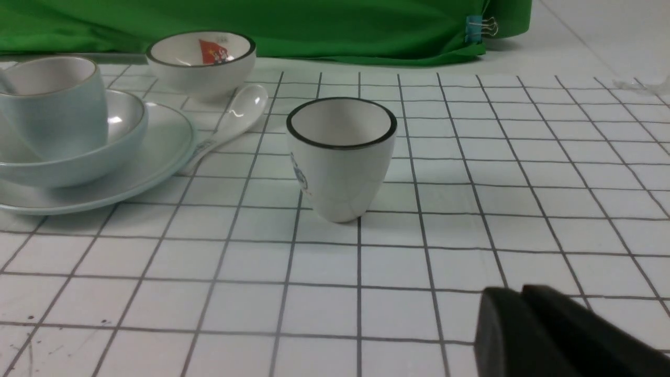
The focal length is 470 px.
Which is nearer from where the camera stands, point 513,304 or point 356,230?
point 513,304

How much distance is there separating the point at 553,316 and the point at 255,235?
27.2cm

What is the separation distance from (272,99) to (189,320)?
30.1cm

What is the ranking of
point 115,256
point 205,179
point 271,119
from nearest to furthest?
point 115,256 < point 205,179 < point 271,119

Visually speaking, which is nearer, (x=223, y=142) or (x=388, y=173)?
(x=388, y=173)

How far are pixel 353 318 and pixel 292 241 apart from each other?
80 mm

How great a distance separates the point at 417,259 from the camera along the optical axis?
1.075 feet

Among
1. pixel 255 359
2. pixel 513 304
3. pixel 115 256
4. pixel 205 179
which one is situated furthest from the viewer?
pixel 205 179

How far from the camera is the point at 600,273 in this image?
0.32 meters

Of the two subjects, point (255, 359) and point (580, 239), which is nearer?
point (255, 359)

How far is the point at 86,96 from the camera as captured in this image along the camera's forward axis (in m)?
0.35

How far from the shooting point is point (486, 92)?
54.2 cm

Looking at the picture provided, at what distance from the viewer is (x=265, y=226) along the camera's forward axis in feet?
1.16

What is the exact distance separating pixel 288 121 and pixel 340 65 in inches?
12.11

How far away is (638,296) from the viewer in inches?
11.94

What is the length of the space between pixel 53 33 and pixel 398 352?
2.000ft

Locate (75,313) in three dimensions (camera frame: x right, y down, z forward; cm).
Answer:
(-16.2, 7.0, 28.7)

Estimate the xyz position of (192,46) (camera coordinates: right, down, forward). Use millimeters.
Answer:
(-172, -171, 541)

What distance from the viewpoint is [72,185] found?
1.150 feet

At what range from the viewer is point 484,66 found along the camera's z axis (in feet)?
1.98

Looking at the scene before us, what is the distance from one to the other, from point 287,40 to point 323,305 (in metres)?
0.42

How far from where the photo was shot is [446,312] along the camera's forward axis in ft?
0.96

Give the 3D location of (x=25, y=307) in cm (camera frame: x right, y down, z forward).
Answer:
(-19.5, 6.7, 29.0)
